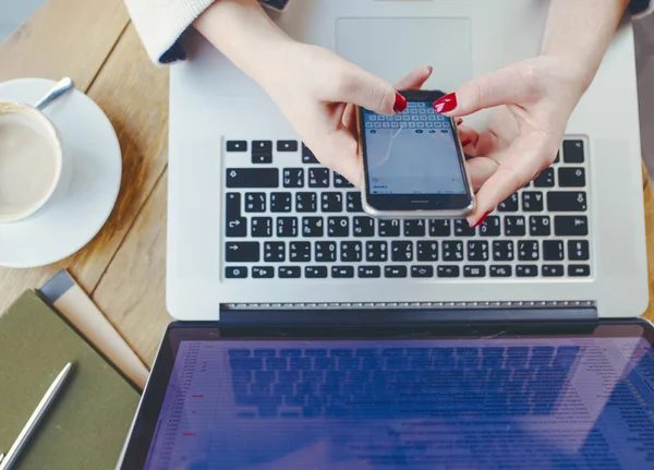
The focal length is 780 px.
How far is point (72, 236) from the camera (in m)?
0.587
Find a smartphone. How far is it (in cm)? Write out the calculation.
Location: (413, 163)
Edge pixels: (400, 92), (436, 217)
Size in the image = √((436 - 400)² + (217 - 92)²) = 130 px
Real size ≈ 9.0 cm
Depth = focal length · real size / size in the image = 780 · 9.0 / 130 = 54.0 cm
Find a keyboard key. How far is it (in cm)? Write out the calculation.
Location: (252, 178)
Edge pixels: (225, 179), (278, 178)
Size in the image = √((278 - 225)² + (179 - 178)²) = 53 px
Real size ≈ 3.9 cm
Depth = focal length · real size / size in the image = 780 · 3.9 / 53 = 57.4 cm
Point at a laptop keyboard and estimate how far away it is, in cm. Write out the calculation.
Location: (366, 246)
Edge pixels: (226, 214), (589, 233)
Size in the image = √((589 - 226)² + (233 - 214)²) = 363 px
Real size ≈ 26.9 cm
Depth = focal length · real size / size in the image = 780 · 26.9 / 363 = 57.8 cm
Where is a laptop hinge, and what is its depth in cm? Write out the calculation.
Location: (403, 315)
Edge pixels: (220, 315), (596, 312)
Size in the image = √((596 - 220)² + (315 - 312)²) = 376 px
Real size ≈ 27.7 cm
Depth = focal length · real size / size in the image = 780 · 27.7 / 376 = 57.5 cm
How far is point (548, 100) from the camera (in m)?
0.540
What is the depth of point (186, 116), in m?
0.588
